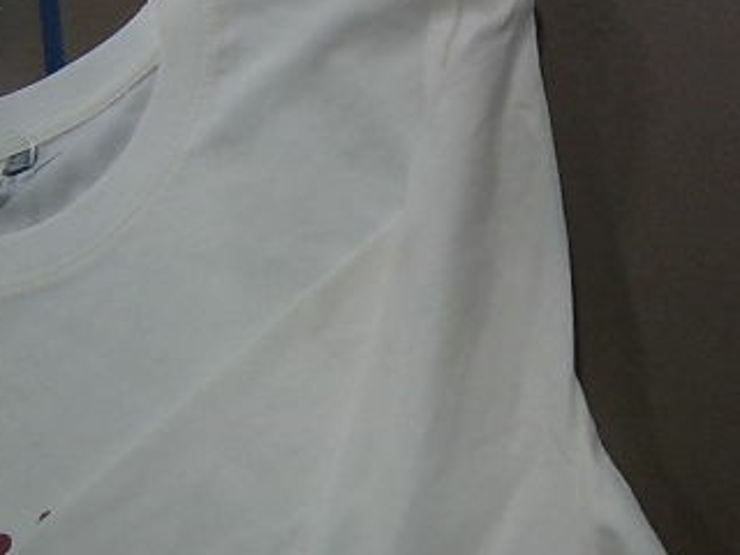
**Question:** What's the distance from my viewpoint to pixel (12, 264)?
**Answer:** ~18.1 inches

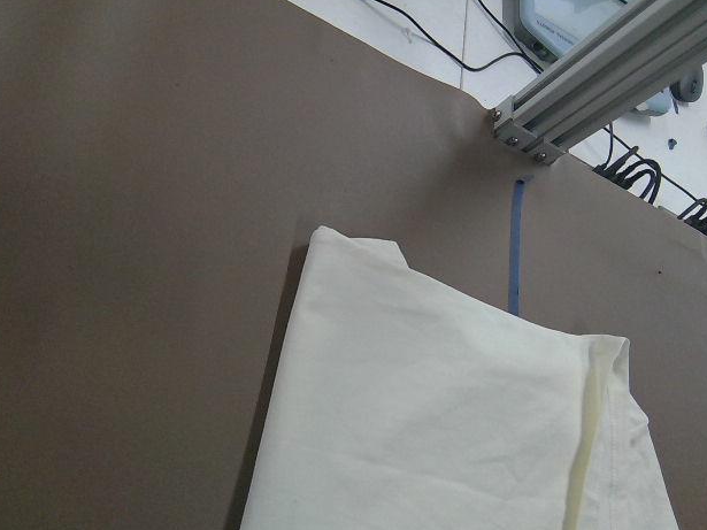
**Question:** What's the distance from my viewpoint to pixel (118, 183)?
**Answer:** ~11.7 inches

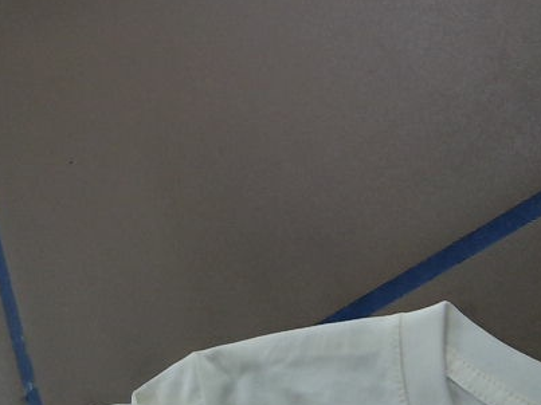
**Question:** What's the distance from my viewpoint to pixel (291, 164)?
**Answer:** ~13.6 inches

